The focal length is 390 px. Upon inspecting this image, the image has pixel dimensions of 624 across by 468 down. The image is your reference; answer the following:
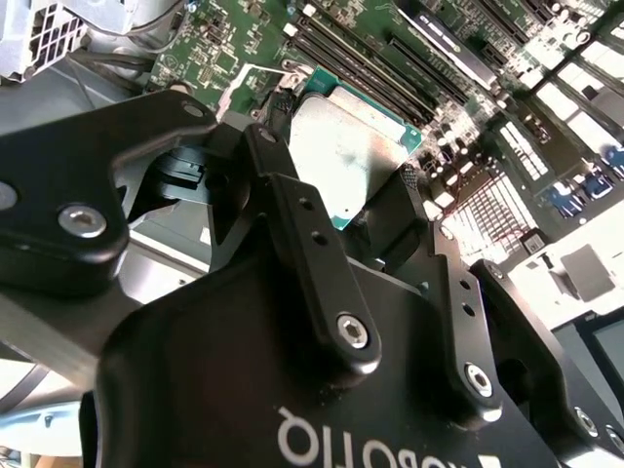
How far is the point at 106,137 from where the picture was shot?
83 mm

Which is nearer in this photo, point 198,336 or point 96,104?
point 198,336

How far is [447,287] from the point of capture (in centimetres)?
10.0

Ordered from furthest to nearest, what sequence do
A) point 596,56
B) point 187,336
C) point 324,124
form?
point 596,56, point 324,124, point 187,336

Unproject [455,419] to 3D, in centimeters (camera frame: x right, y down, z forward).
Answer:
(2.8, 3.6, 7.4)

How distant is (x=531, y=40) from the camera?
31.2cm

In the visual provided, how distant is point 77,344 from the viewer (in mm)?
62

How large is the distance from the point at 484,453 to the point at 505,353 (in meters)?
0.048

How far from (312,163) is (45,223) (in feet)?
0.329

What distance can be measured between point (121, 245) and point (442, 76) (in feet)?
1.090

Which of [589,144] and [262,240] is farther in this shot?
[589,144]

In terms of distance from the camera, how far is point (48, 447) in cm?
36.9

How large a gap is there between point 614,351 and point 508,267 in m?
1.539

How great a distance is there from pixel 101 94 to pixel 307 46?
0.193 meters

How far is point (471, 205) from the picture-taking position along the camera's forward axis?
1.215ft

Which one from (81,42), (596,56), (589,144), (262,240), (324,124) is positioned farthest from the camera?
(81,42)

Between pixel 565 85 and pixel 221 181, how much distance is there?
32.6cm

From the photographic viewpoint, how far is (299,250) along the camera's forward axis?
79 mm

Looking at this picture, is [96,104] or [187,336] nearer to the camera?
[187,336]

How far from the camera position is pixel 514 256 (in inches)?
11.30

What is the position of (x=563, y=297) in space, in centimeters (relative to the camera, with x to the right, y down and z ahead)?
(36.1, 9.3, 54.5)

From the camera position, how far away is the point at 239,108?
36.1 centimetres

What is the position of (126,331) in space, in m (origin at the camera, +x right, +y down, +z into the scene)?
(-0.029, 0.016, 0.062)
